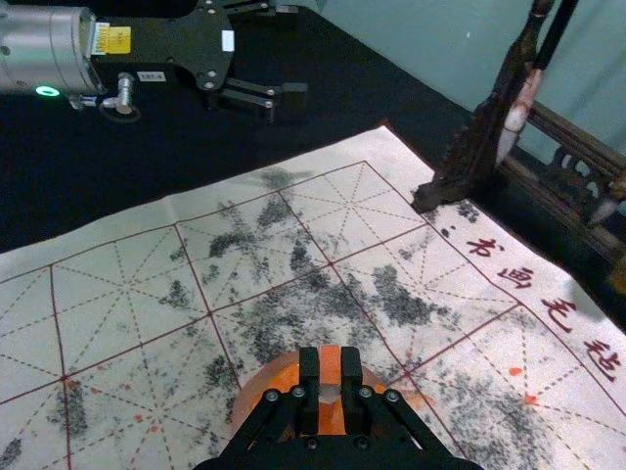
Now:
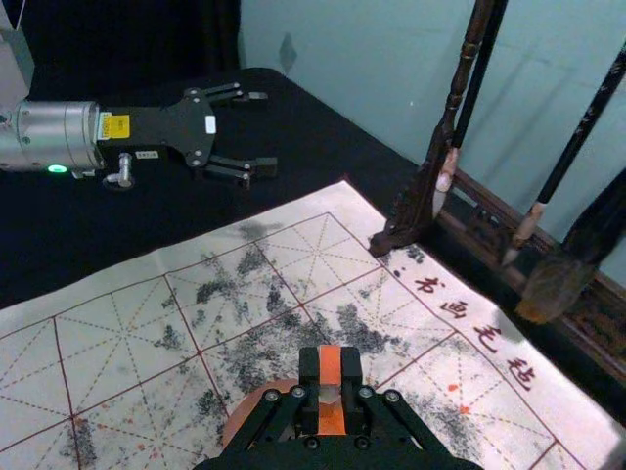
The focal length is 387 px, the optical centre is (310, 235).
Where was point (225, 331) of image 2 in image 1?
[241, 290]
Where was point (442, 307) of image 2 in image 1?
[501, 275]
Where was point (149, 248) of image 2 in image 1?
[158, 194]
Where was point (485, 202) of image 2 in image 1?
[573, 141]
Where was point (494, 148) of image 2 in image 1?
[574, 85]
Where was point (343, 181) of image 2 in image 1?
[383, 126]
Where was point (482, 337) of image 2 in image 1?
[552, 312]
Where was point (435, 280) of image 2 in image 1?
[492, 242]
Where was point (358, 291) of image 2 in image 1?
[398, 251]
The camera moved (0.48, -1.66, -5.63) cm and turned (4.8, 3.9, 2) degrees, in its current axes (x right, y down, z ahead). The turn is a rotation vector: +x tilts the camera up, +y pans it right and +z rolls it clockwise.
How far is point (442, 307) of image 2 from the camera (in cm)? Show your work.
In image 1: (501, 275)
Lens distortion: small
Corrected for the turn = (501, 275) rotated by (-4.8, -3.9, -2) degrees = (473, 300)
Parallax in x = 473 - 442 = 31 px
Pixels from centre = 473 - 310 = 163 px
Depth = (focal length * move right - pixels from centre * move ahead) / parallax = (387 * 0.48 - 163 * (-5.63)) / 31 = (185.76 - (-917.69)) / 31 = 1103.45 / 31 = 35.6 cm
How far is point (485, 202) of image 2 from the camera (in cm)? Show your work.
In image 1: (573, 141)
Lens distortion: small
Corrected for the turn = (573, 141) rotated by (-4.8, -3.9, -2) degrees = (530, 170)
Parallax in x = 530 - 485 = 45 px
Pixels from centre = 530 - 310 = 220 px
Depth = (focal length * move right - pixels from centre * move ahead) / parallax = (387 * 0.48 - 220 * (-5.63)) / 45 = (185.76 - (-1238.6)) / 45 = 1424.36 / 45 = 31.7 cm
